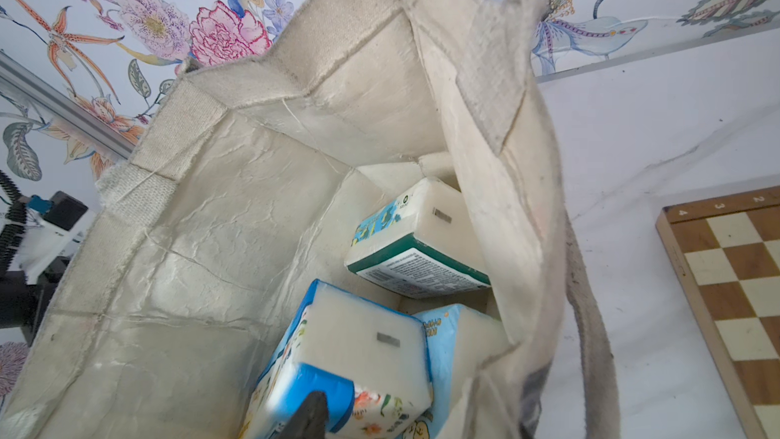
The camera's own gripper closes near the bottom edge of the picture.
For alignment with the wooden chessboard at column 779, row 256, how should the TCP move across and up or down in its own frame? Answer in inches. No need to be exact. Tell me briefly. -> Go 11 in to the right and 2 in down.
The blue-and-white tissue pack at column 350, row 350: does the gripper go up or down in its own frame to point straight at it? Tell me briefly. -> You'd move down.
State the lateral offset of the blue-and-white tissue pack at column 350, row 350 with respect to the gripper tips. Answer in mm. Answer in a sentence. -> The left-right offset of the blue-and-white tissue pack at column 350, row 350 with respect to the end effector is 32 mm to the left.
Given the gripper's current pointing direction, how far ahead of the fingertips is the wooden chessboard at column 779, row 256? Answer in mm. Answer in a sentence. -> The forward offset of the wooden chessboard at column 779, row 256 from the gripper's fingertips along the gripper's pointing direction is 152 mm.
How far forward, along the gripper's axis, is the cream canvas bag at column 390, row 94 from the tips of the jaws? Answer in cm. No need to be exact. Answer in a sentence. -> Projected onto the approach axis, the distance from the fingertips to the cream canvas bag at column 390, row 94 comes to 13 cm.
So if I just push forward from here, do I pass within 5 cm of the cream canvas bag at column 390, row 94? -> no
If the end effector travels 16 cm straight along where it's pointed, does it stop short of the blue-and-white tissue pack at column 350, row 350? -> no
